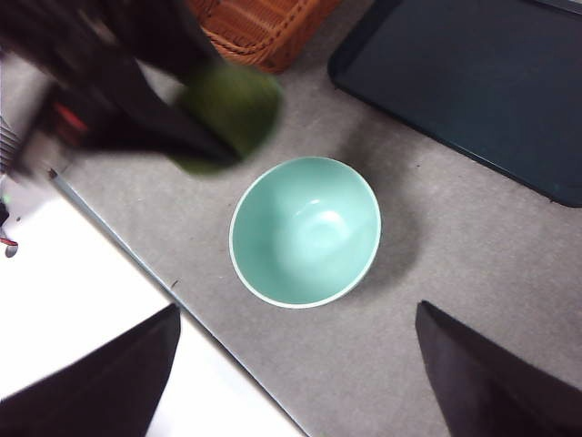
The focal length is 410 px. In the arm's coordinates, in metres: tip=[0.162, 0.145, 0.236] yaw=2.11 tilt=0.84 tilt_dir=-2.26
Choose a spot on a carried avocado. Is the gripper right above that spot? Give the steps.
Carried avocado: pixel (227, 115)
Where the gripper would land: (396, 365)
Offset right in the image ~ -0.044 m
Offset up in the image ~ 0.098 m
Image right, in the arm's axes = (cos(yaw), sin(yaw)) = (cos(2.11), sin(2.11)) = (-0.513, 0.858)
Image up, in the arm's axes = (-sin(yaw), cos(yaw)) = (-0.858, -0.513)
Move = offset right * image right + offset up * image up = -0.044 * (-0.513, 0.858) + 0.098 * (-0.858, -0.513) = (-0.062, -0.088) m
Goal = tip + move = (0.162, 0.145) + (-0.062, -0.088) = (0.100, 0.057) m
Length of the move = sqrt((-0.062)**2 + (-0.088)**2) = 0.108 m
Lined up (within 0.02 m)? 0.108 >= 0.02, so no
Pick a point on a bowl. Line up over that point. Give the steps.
Bowl: pixel (305, 230)
Where the gripper would land: (396, 365)
Offset right in the image ~ -0.068 m
Offset up in the image ~ 0.112 m
Image right, in the arm's axes = (cos(yaw), sin(yaw)) = (cos(2.11), sin(2.11)) = (-0.513, 0.858)
Image up, in the arm's axes = (-sin(yaw), cos(yaw)) = (-0.858, -0.513)
Move = offset right * image right + offset up * image up = -0.068 * (-0.513, 0.858) + 0.112 * (-0.858, -0.513) = (-0.061, -0.116) m
Goal = tip + move = (0.162, 0.145) + (-0.061, -0.116) = (0.101, 0.029) m
Length of the move = sqrt((-0.061)**2 + (-0.116)**2) = 0.131 m
Already lined up (within 0.02 m)? 0.131 >= 0.02, so no
